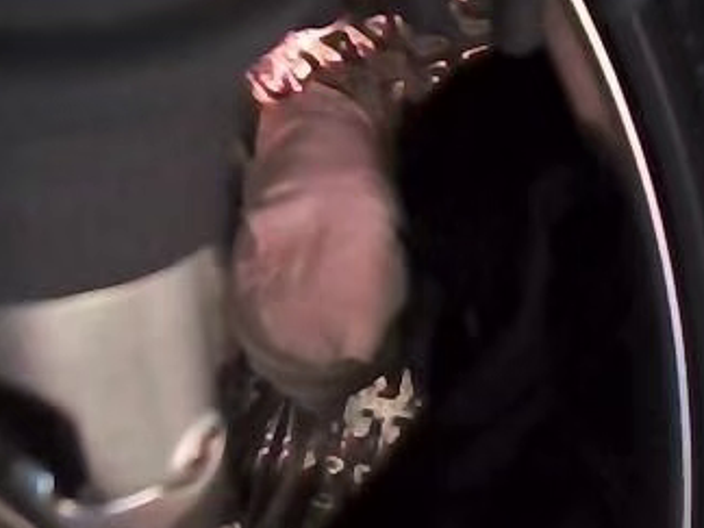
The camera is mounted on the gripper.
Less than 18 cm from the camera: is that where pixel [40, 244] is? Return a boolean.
true
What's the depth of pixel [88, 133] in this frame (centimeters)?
around 6.8 cm
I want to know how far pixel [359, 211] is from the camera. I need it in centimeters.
around 33.1 cm
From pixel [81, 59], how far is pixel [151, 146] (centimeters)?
around 1.2 cm
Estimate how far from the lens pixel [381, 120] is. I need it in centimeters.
around 36.5 cm
